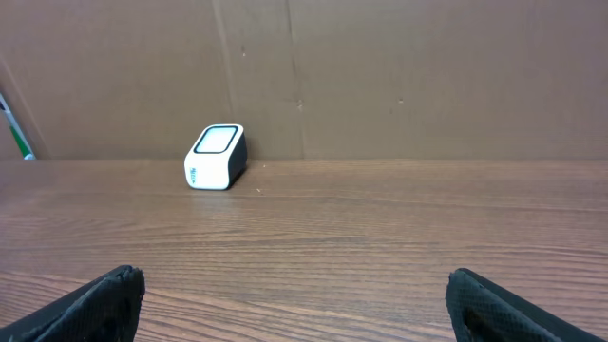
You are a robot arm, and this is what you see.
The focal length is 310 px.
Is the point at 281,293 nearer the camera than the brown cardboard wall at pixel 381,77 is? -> Yes.
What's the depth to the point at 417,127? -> 57.9 centimetres from the camera.
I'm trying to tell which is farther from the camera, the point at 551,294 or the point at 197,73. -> That would be the point at 197,73.
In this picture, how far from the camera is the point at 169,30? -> Maybe 62.2 centimetres.
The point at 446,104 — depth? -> 54.9 centimetres or so.
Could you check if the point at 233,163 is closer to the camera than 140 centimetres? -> Yes.
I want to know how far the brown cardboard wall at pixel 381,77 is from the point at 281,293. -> Estimated: 40.9 centimetres.
